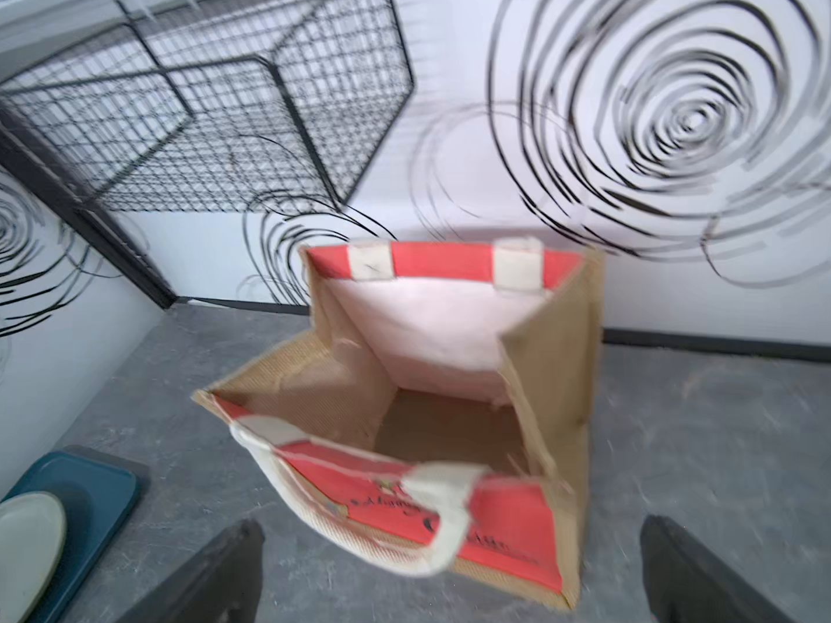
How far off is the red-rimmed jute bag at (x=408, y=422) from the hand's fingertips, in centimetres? approx. 38.8 centimetres
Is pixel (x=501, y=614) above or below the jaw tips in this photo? below
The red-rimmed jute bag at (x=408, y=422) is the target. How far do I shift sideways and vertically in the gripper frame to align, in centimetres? 5.8 centimetres left; 23.1 centimetres down
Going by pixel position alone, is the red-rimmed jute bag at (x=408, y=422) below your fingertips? no
